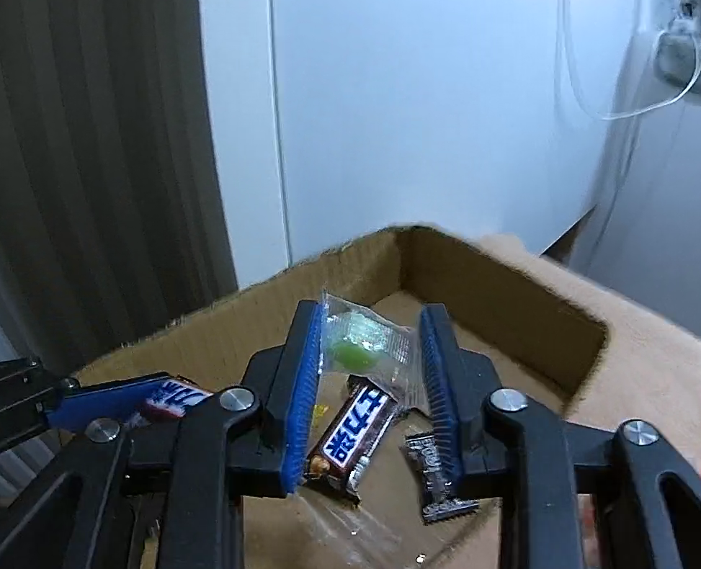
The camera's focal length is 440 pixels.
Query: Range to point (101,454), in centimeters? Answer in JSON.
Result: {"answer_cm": 6.4}
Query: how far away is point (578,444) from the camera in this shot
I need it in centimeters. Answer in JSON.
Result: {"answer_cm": 7.0}
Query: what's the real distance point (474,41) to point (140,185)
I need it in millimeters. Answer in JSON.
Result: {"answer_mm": 278}
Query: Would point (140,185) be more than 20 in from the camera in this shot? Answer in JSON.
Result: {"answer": false}
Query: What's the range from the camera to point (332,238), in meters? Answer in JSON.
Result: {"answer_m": 0.292}
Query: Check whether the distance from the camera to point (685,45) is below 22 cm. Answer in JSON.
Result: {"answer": false}
